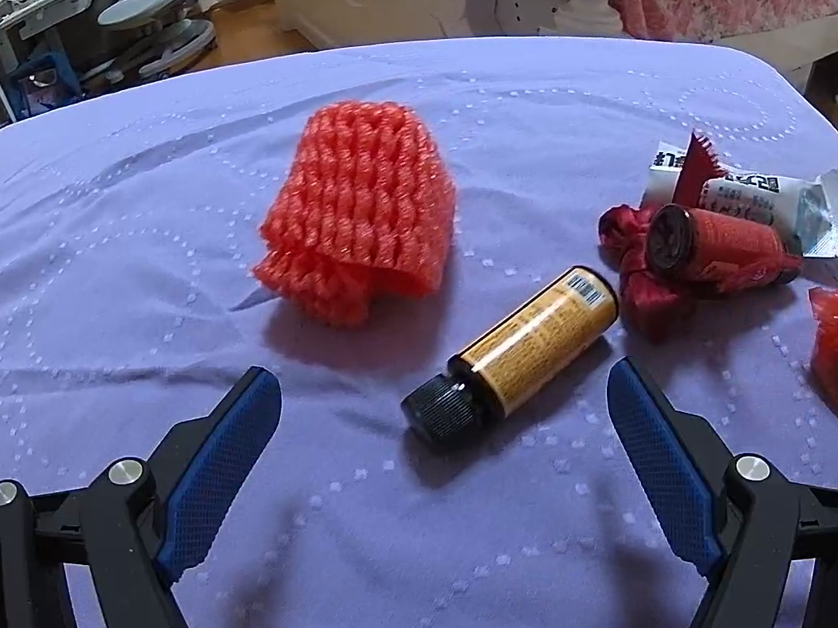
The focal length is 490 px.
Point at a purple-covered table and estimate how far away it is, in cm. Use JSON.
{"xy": [35, 310], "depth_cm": 17.3}
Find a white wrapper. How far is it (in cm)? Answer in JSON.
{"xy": [755, 192], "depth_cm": 16.2}
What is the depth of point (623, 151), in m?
0.22
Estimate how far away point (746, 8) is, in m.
0.76
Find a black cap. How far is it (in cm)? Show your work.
Location: (443, 411)
Opposite edges: (424, 382), (460, 439)
Span in pixels = sqrt((460 - 424)^2 + (439 - 382)^2) = 67 px
True span ≈ 1.8 cm
Distance from the camera = focal length * true span / span in pixels = 490 * 1.8 / 67 = 13.2 cm
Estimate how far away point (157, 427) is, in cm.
13.6
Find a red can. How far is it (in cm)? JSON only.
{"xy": [721, 246], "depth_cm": 13.1}
